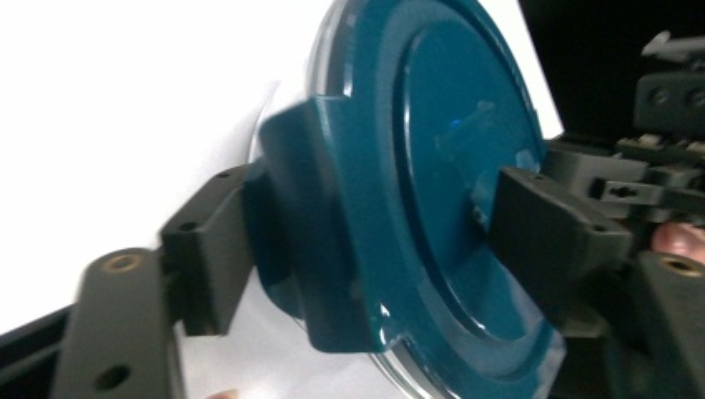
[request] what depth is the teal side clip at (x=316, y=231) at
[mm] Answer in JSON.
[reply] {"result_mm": 75}
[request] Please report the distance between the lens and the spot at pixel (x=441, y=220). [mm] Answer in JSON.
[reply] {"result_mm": 92}
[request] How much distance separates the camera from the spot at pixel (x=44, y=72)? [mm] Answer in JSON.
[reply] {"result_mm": 97}
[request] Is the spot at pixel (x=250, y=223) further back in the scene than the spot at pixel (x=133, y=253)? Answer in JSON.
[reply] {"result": true}
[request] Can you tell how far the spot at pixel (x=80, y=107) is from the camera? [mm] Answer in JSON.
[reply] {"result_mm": 101}
